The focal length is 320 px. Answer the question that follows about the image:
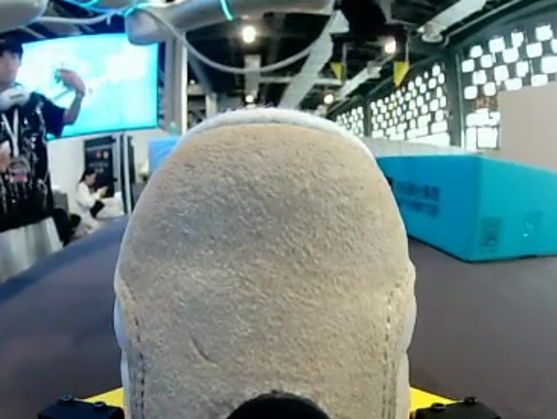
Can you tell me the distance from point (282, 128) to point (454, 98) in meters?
7.24

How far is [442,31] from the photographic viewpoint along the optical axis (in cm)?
526.3

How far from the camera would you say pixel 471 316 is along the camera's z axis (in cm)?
22.4

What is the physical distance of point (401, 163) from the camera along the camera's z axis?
1.802ft

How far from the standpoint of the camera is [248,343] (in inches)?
2.45

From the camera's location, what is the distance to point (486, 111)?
514.9 cm

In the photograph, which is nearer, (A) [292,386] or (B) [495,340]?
(A) [292,386]

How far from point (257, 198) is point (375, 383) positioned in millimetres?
50

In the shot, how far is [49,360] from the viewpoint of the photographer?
162mm

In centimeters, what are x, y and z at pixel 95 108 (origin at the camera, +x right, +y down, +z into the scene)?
(-104.0, -62.8, 158.2)

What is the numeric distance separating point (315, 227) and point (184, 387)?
0.151 ft

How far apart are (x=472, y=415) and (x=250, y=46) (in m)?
7.58

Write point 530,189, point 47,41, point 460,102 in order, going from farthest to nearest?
point 460,102, point 47,41, point 530,189

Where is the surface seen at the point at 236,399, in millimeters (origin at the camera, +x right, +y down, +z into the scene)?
(-9, 39, 57)

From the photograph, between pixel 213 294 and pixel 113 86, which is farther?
pixel 113 86

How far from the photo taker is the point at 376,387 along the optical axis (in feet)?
0.21

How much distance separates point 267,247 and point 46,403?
0.17 metres

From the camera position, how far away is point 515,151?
4631 mm

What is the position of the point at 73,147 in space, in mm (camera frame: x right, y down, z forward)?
(-2889, -1022, 3876)

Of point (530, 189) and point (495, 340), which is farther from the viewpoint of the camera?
point (530, 189)

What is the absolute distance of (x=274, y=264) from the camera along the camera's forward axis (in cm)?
6.8

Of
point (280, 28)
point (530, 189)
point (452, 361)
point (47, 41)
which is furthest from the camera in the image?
point (280, 28)
